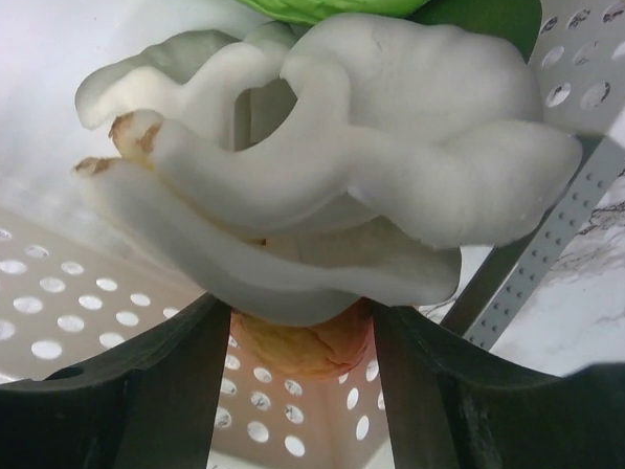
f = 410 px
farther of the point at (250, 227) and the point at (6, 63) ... the point at (6, 63)
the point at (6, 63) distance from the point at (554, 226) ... 207 mm
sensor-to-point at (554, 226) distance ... 115 mm
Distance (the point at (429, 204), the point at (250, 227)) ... 39 mm
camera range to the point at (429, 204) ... 82 mm
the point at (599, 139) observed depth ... 109 mm
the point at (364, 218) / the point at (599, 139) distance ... 70 mm
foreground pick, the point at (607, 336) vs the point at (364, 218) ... the point at (364, 218)
